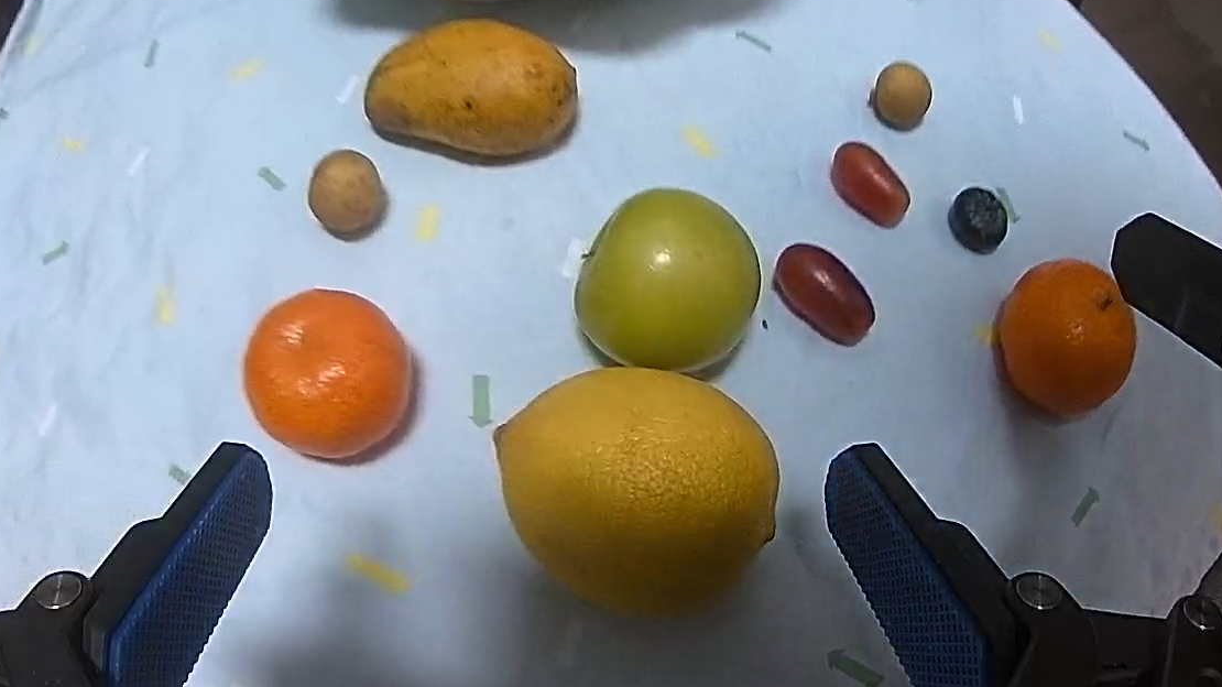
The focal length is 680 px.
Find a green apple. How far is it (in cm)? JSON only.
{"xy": [667, 293], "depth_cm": 15.6}
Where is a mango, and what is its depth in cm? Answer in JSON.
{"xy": [471, 89], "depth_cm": 20.9}
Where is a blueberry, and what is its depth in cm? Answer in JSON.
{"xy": [978, 219], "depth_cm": 19.0}
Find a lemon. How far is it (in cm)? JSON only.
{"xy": [636, 489], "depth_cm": 12.4}
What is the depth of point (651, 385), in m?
0.139
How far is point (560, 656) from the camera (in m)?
0.147
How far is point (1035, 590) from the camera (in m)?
0.061
